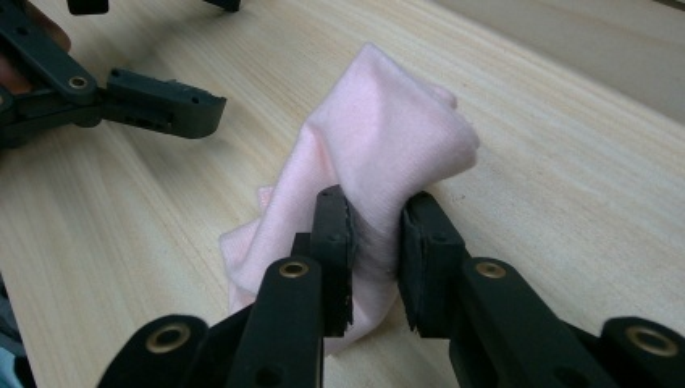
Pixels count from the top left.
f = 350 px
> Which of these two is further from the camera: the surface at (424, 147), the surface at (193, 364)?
The surface at (424, 147).
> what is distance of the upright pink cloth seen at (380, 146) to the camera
About 85 mm.
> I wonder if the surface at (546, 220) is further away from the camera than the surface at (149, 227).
No.
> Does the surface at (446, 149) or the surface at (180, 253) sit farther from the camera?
The surface at (180, 253).
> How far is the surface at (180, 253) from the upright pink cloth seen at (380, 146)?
About 98 mm.
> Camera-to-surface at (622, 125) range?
About 115 mm.
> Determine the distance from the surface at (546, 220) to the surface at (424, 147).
About 59 mm.
